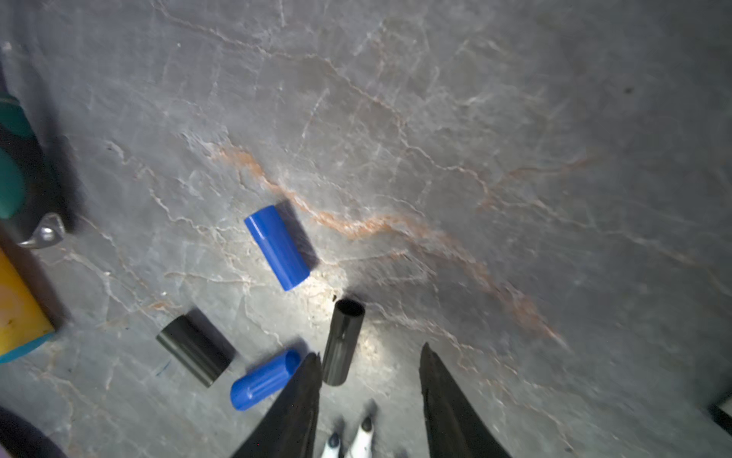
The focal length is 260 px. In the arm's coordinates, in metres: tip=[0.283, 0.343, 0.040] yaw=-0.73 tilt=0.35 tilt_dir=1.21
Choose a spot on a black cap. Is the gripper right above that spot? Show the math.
Black cap: pixel (342, 344)
Where the gripper would land: (374, 326)
Offset right in the picture ≈ -0.014 m
Offset up in the picture ≈ -0.003 m
Picture right, in the arm's axes = (cos(yaw), sin(yaw)) = (cos(-0.73), sin(-0.73)) = (0.745, -0.667)
Picture up, in the arm's axes = (-sin(yaw), cos(yaw)) = (0.667, 0.745)
Move = offset right × picture right + offset up × picture up = -0.014 × (0.745, -0.667) + (-0.003) × (0.667, 0.745) = (-0.012, 0.007) m
New position = tip + move = (0.283, 0.343) + (-0.012, 0.007) = (0.271, 0.350) m
Length of the move = √((-0.012)² + 0.007²) = 0.014 m
Lined up (within 0.02 m)? 0.014 < 0.02, so yes
